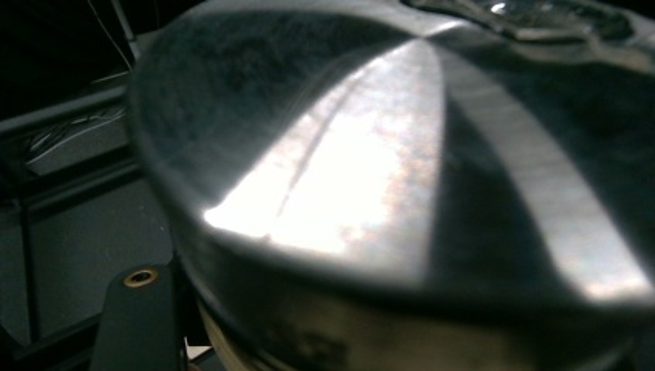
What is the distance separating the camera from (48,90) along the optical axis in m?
1.768

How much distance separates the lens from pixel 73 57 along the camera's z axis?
1721mm

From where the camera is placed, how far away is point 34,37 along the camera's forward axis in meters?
1.600

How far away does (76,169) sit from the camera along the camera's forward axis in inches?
7.44

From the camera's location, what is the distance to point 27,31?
1.577 metres
